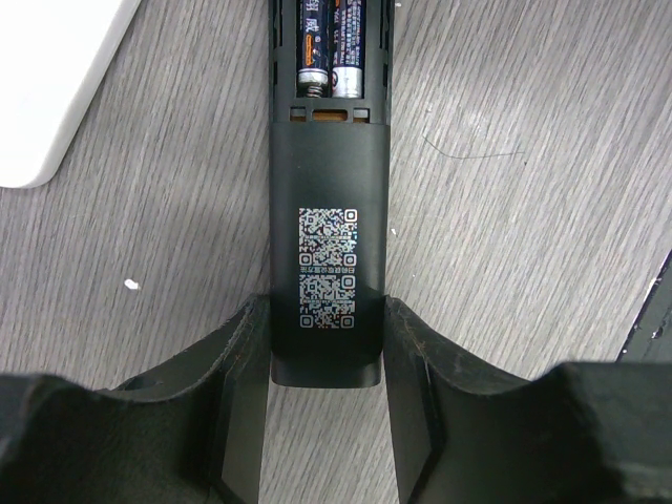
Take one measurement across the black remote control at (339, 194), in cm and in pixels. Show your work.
Real size ≈ 3.9 cm
Endpoints: (270, 194), (387, 194)
Size in the image = 387 - 270 = 117 px
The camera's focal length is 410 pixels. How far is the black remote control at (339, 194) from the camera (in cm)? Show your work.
Distance = focal length × real size / size in the image = 410 × 3.9 / 117 = 13.7 cm
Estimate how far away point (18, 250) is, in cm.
14.2
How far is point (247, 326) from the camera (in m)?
0.109
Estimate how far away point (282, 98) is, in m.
0.129
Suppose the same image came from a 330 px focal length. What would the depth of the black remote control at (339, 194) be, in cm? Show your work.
Distance = focal length × real size / size in the image = 330 × 3.9 / 117 = 11.0 cm
